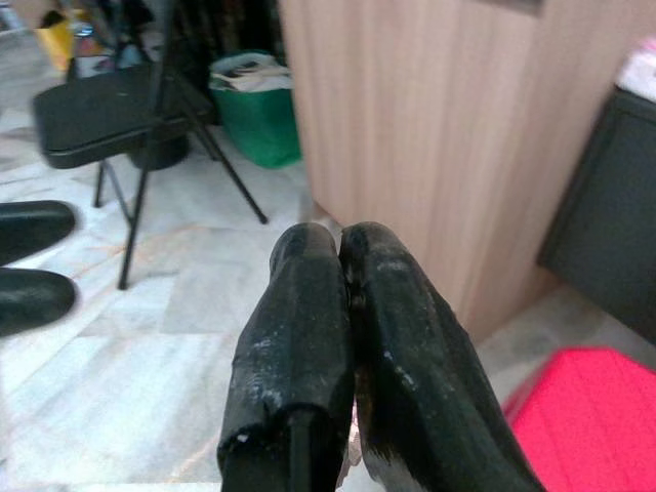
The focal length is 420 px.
Find out if point column 137, row 363 is farther than 200 cm from the camera
Yes or no?
No.
In this image, which is closer: point column 618, row 386 or point column 493, row 235?
Point column 618, row 386.
Between point column 141, row 468 and point column 338, row 180, how much farther out is the latter? Round it.
Roughly 17 cm.
Camera distance of point column 443, row 168? Round it.
Roughly 60 cm.
What's the distance from my viewpoint to point column 295, row 270? Round it.
Roughly 7 cm.
Give me the direct distance from point column 295, row 270 to point column 443, row 168. Round it.
Roughly 57 cm.
